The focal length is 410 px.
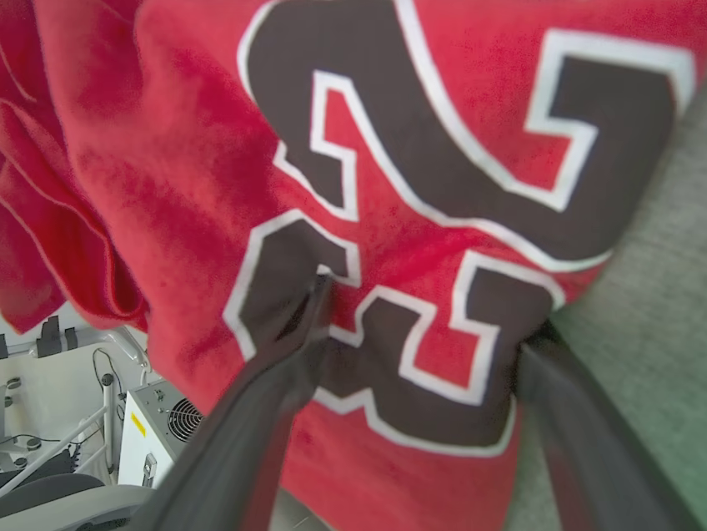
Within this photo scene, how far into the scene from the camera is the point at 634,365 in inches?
2.64

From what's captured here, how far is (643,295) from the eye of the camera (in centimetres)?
6.3

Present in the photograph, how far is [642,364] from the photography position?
0.07 metres

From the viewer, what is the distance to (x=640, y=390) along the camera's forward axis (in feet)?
0.22

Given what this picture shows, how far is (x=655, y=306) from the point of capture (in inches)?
2.42

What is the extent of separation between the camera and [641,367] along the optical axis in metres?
0.07

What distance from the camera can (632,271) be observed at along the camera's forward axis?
0.203 feet

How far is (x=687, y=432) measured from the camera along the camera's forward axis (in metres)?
0.06
